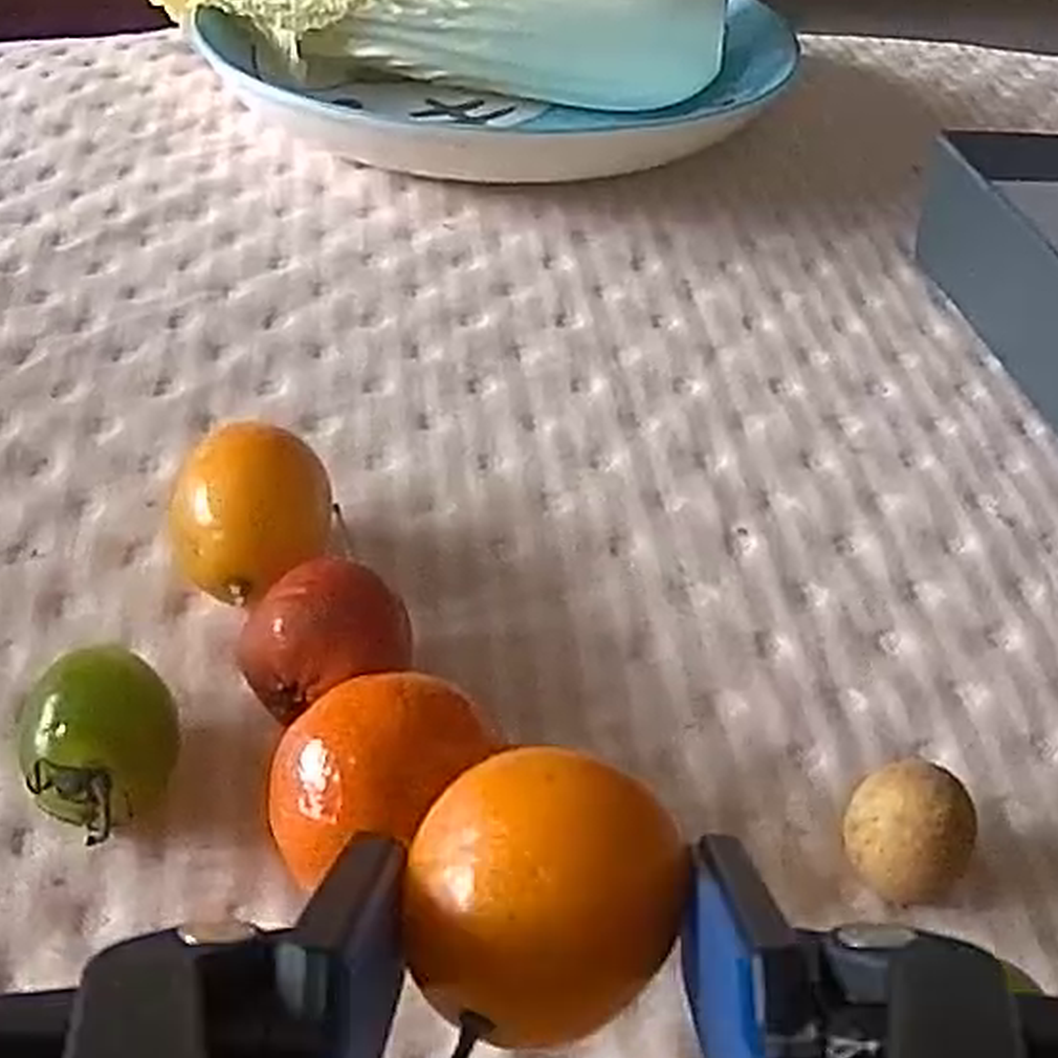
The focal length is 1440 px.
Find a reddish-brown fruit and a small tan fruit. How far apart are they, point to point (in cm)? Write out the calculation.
Reddish-brown fruit: pixel (328, 634), depth: about 23.8 cm
Small tan fruit: pixel (907, 831), depth: about 22.4 cm
Gap across the image: about 10.0 cm
Depth gap = 23.8 - 22.4 = 1.4 cm
Distance = sqrt(gap across the image^2 + depth gap^2) = sqrt(10.0^2 + 1.4^2) = 10.1 cm
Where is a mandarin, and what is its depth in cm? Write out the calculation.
Position in the image: (370, 773)
Edges: (280, 854), (447, 684)
Apparent size = sqrt((447 - 280)^2 + (854 - 684)^2) = 238 px
Real size: about 3.6 cm
Distance = focal length * real size / apparent size = 1440 * 3.6 / 238 = 21.8 cm
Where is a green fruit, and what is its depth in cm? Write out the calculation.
Position in the image: (94, 737)
Edges: (35, 679), (160, 804)
Apparent size = sqrt((160 - 35)^2 + (804 - 679)^2) = 177 px
Real size: about 2.9 cm
Distance = focal length * real size / apparent size = 1440 * 2.9 / 177 = 23.6 cm
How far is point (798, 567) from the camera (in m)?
0.30
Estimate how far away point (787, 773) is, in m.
0.25
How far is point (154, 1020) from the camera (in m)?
0.09
